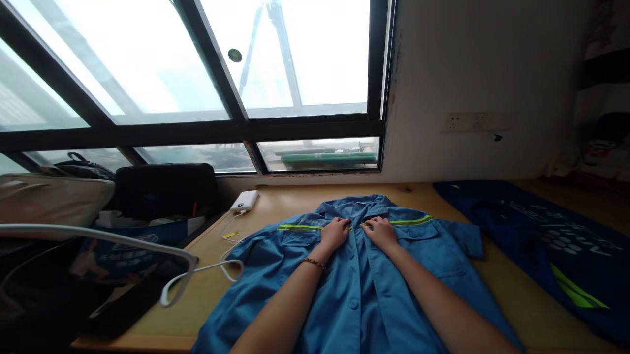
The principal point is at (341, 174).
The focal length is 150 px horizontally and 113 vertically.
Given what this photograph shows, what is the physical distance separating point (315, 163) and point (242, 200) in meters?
0.376

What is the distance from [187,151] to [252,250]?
4.024 ft

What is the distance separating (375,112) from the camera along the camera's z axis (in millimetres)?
600

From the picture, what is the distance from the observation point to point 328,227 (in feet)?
1.408

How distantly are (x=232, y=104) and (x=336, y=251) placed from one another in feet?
2.429

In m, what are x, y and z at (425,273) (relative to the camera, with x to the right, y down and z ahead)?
(0.166, 0.259, 0.302)

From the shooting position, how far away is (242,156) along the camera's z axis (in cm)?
97.5

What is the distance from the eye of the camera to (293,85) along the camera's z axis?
102.2cm

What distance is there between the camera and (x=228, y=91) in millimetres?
546

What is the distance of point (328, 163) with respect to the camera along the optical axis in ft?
2.528

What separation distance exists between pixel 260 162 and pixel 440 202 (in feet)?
2.606

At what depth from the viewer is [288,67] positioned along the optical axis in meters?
0.954

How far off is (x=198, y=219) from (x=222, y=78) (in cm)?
78.3

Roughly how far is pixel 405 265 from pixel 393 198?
351 millimetres

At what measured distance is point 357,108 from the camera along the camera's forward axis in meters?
0.613

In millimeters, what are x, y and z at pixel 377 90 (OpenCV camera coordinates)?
(131, -400, 552)

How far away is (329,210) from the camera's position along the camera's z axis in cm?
52.5

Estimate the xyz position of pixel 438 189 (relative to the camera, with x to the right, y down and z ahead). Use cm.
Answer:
(42.6, 8.4, 67.3)
